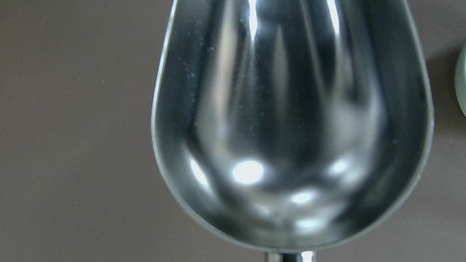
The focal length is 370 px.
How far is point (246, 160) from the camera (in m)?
0.13
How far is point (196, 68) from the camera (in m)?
0.13
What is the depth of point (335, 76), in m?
0.13
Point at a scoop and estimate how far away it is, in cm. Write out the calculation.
Position in the image: (292, 114)
Opposite edges: (158, 166), (422, 166)
Size in the image = 422 - 158 = 264 px
Physical size ≈ 8.9 cm
Distance from the camera = focal length × physical size / size in the image = 370 × 8.9 / 264 = 12.5 cm
